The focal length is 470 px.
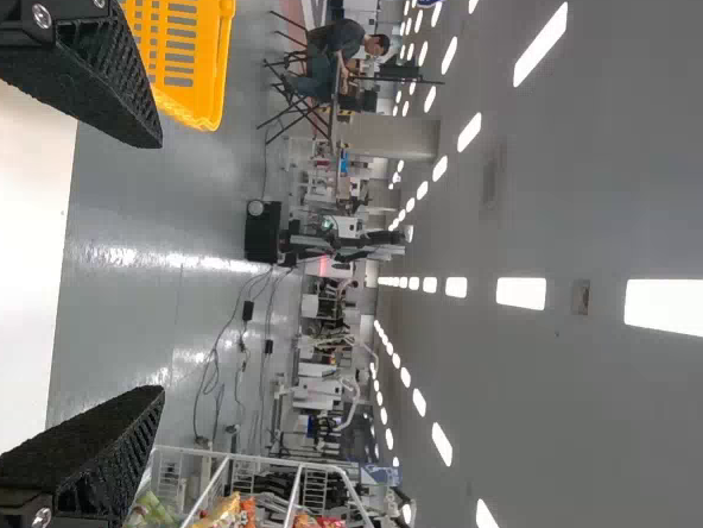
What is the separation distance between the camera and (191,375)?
3.296 metres

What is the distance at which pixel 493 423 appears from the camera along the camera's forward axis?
489.8cm

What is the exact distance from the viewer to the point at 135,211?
7.311ft

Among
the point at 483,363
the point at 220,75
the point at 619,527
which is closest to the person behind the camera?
the point at 220,75

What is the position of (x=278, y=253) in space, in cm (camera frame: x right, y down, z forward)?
(-69.4, -9.5, 445.8)

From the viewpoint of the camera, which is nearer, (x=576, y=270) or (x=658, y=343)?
(x=658, y=343)

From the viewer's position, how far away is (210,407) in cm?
382.2

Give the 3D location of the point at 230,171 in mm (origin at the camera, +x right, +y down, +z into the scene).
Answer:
(-976, -747, 3788)

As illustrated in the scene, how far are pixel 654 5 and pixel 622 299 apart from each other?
1.792 meters

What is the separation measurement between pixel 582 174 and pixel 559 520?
2.563 m

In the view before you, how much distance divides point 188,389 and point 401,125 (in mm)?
6093

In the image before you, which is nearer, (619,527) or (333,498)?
(619,527)

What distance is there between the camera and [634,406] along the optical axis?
104.46 inches

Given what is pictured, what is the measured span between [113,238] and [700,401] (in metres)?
2.786

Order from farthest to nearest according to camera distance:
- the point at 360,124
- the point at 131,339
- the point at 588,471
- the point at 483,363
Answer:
1. the point at 360,124
2. the point at 483,363
3. the point at 588,471
4. the point at 131,339

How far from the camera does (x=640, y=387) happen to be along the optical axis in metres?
2.620

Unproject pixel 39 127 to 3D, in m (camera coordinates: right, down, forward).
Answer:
(-0.335, -0.147, 0.498)

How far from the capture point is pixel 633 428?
104.21 inches

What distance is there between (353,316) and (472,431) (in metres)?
4.291

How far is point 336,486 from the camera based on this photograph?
407.3 centimetres

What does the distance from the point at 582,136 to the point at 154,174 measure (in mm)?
3076

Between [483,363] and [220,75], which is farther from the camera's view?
[483,363]

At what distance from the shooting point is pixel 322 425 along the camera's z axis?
8.892 m
